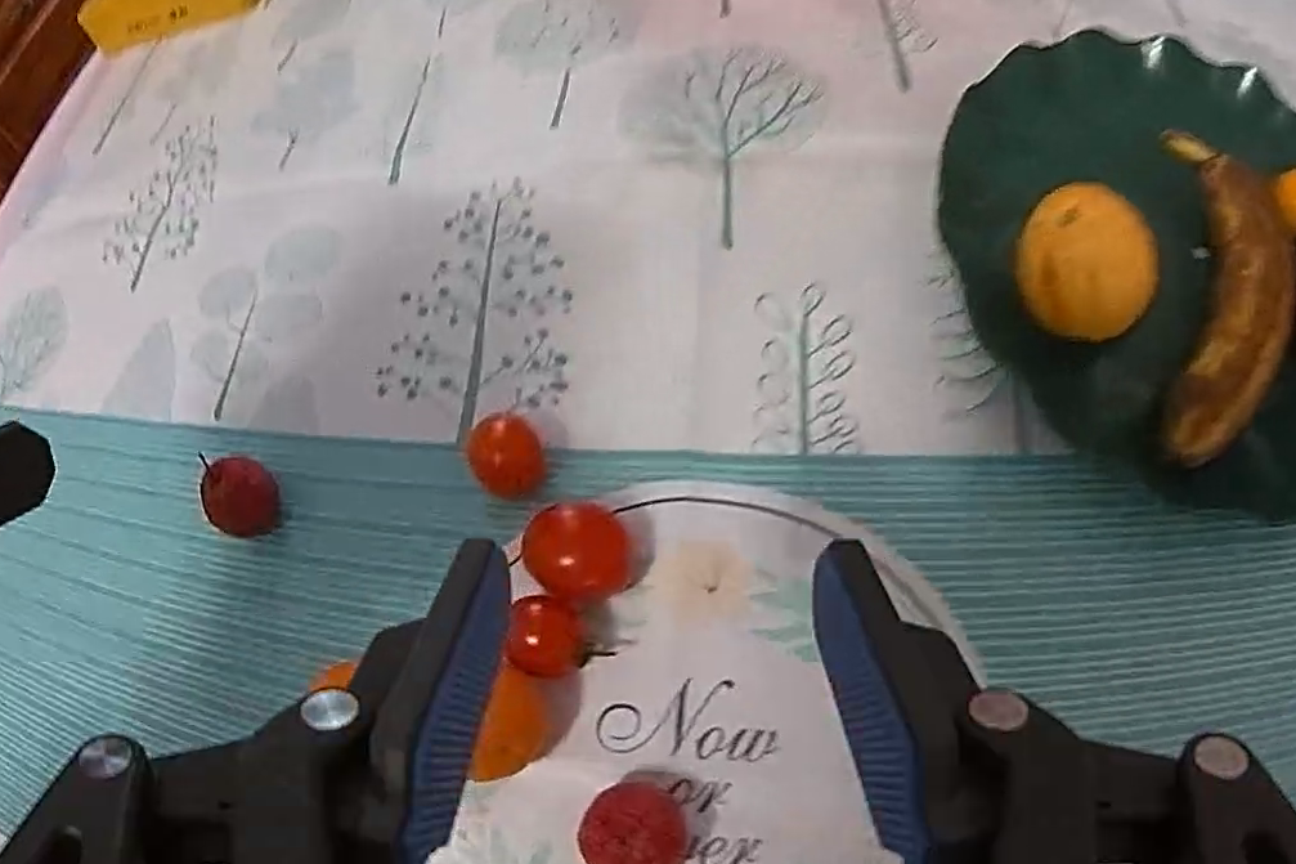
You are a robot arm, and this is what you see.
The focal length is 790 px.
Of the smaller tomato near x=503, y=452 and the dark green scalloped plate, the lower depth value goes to the smaller tomato.
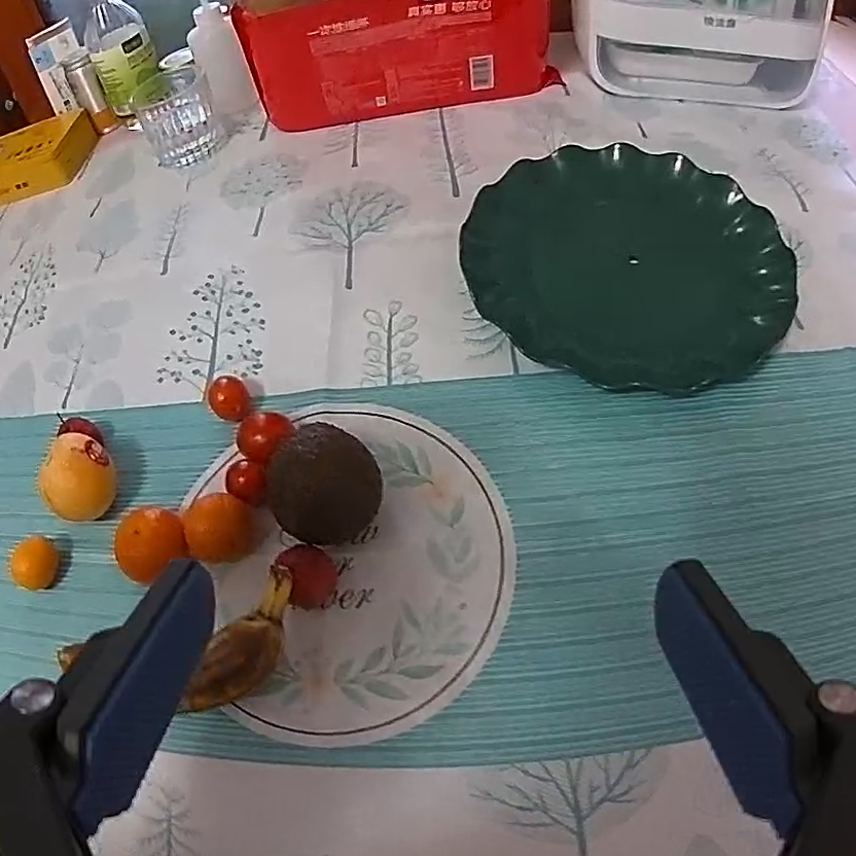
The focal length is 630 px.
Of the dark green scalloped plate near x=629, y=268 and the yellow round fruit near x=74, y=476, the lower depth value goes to the yellow round fruit.
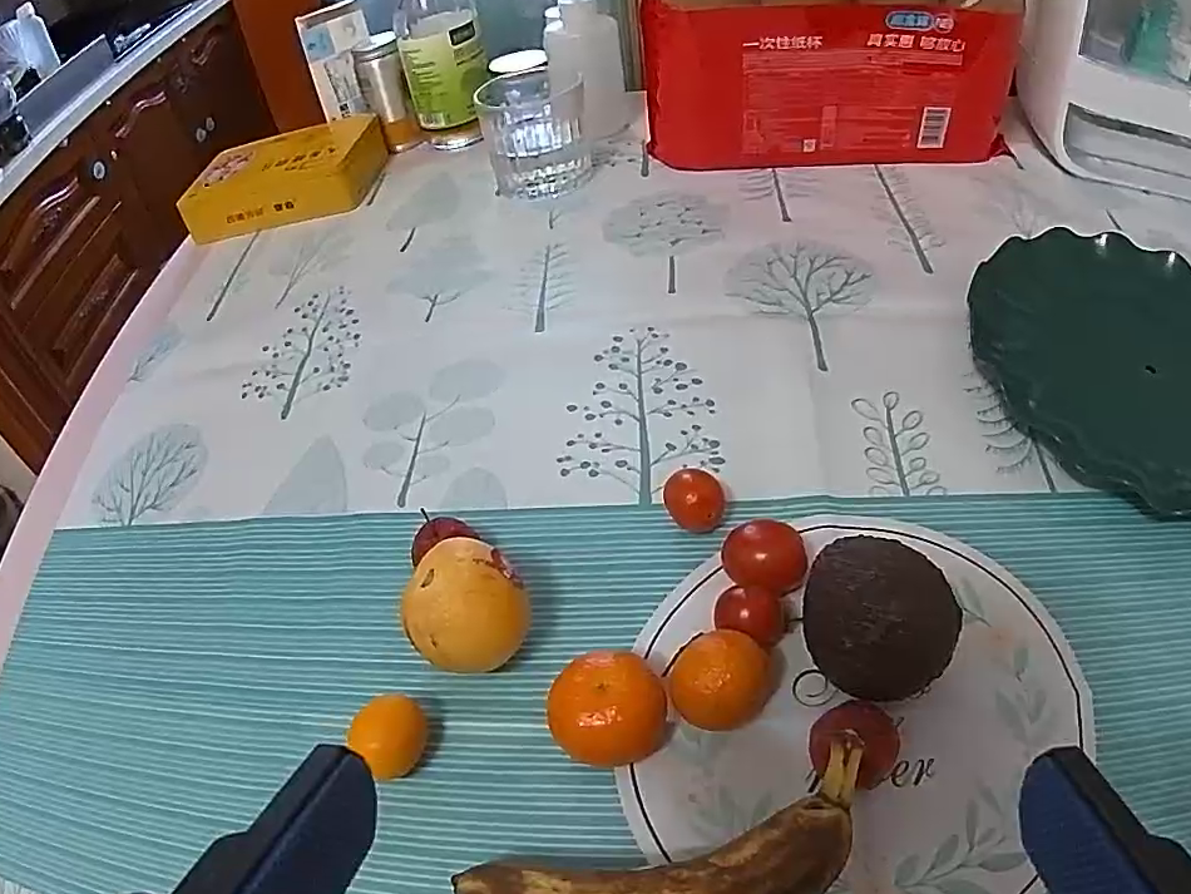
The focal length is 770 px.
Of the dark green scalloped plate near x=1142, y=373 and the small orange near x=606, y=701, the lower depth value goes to the small orange.
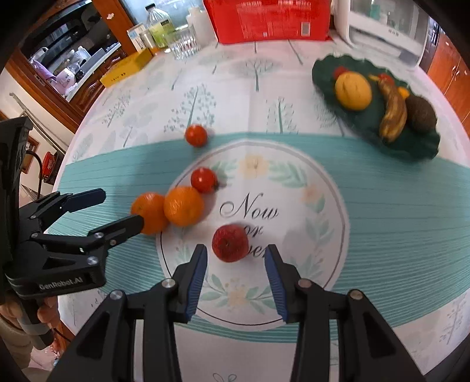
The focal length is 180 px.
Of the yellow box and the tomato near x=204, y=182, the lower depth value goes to the tomato.
